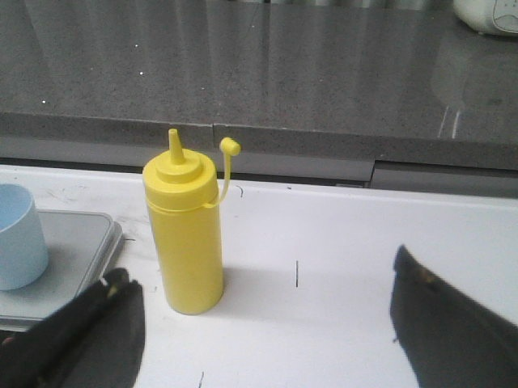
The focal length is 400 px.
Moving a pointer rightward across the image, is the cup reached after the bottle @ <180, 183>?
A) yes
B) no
B) no

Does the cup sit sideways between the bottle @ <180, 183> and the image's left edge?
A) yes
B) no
A) yes

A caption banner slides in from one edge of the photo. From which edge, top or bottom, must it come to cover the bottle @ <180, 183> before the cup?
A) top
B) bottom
A) top

